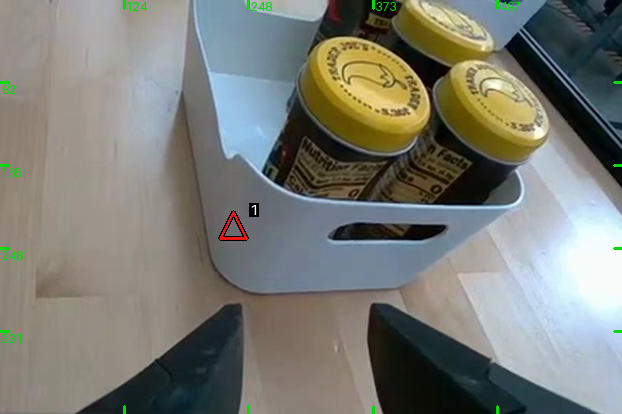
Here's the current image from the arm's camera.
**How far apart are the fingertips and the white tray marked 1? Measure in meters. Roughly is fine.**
0.10

